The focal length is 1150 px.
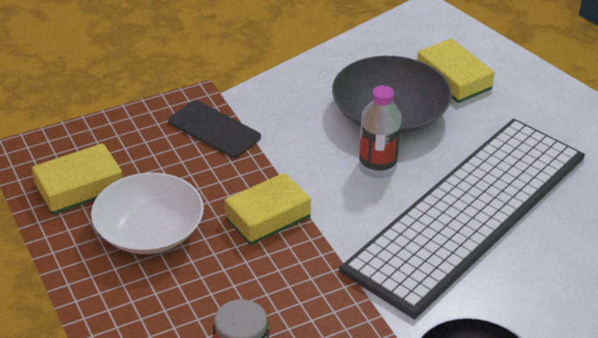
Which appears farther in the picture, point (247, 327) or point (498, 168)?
point (498, 168)

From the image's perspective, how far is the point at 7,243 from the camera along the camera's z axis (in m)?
2.528

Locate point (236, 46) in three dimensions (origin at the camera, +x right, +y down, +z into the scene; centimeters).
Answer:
(-16.8, -33.0, 309.4)

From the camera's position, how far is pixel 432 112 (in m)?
1.821

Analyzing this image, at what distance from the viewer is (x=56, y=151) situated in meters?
1.762

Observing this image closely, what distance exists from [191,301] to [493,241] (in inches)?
17.00

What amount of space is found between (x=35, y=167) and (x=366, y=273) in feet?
1.677

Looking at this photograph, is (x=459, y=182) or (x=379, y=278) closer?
(x=379, y=278)

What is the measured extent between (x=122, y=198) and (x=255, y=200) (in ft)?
0.637

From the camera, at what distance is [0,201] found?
263.0 cm

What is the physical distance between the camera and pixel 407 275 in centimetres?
155.5

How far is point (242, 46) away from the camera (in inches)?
121.81

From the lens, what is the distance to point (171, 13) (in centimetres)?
321.0

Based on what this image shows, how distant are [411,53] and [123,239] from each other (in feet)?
2.085

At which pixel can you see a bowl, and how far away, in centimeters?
(408, 84), 187.6 centimeters

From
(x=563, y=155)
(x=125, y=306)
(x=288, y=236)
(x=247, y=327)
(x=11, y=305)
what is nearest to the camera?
(x=247, y=327)

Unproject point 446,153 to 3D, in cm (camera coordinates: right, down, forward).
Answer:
(22.7, -2.4, 177.0)

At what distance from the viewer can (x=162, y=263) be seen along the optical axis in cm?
158.7
